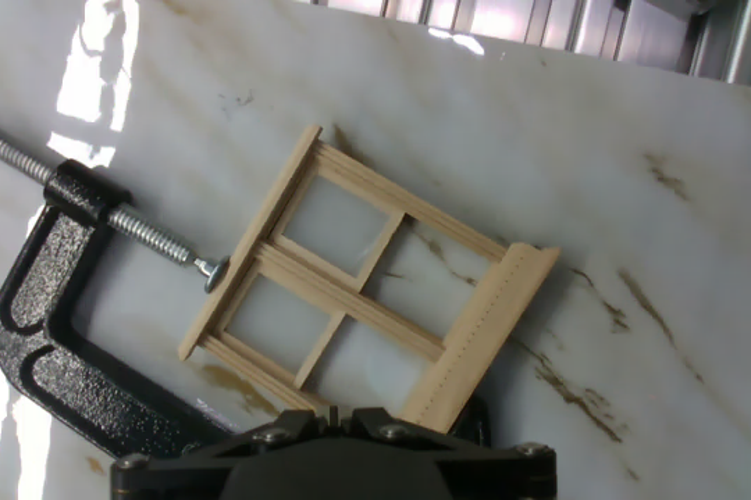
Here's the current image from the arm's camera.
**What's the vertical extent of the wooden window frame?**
It's 23 mm tall.

